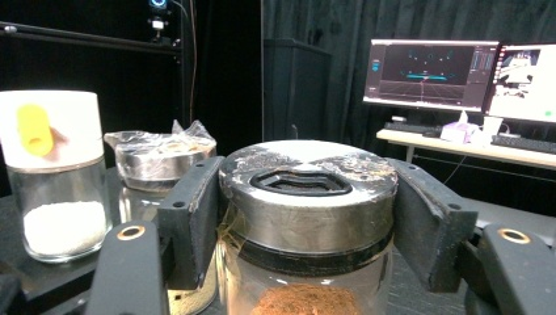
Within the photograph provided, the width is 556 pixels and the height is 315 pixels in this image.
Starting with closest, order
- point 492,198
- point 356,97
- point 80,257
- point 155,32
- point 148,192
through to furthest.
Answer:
point 148,192 < point 80,257 < point 155,32 < point 492,198 < point 356,97

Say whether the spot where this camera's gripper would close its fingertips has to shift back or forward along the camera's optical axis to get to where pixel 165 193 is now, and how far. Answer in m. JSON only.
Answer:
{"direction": "forward", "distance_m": 0.040}

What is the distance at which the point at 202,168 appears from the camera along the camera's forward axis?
0.09 meters

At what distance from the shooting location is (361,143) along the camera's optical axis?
2.01 meters

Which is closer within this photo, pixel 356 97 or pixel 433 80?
pixel 433 80

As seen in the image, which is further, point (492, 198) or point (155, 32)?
point (492, 198)

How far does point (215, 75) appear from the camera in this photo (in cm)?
144.4

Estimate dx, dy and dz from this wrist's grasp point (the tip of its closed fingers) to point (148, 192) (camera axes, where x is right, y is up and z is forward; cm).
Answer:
(-7.8, -1.2, 3.9)

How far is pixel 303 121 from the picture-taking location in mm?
1718

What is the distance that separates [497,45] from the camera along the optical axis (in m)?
1.38

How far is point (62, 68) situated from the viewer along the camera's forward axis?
101.8 cm

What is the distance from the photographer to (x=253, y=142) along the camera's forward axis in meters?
1.50

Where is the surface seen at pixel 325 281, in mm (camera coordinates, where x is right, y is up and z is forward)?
(12, -31, 71)

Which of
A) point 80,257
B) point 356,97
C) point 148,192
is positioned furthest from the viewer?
point 356,97

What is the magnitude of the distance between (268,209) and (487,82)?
1.76 meters

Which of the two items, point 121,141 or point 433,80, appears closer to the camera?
point 121,141

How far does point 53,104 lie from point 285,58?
4.476 ft

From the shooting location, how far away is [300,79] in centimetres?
156.8

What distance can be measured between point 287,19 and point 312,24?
0.667 ft

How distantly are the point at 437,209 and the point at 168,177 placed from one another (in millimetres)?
126

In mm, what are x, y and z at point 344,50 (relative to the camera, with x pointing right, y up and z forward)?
(459, 735, 1955)

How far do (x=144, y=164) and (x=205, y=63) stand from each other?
4.621 feet

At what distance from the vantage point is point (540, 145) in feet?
3.98

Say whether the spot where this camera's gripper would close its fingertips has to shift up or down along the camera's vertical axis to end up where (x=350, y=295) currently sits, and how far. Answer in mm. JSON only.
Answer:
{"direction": "down", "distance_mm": 30}

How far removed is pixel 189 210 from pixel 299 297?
35mm

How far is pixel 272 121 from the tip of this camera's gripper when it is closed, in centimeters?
144.3

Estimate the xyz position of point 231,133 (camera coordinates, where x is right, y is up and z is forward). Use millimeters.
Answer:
(-243, 128, 1512)
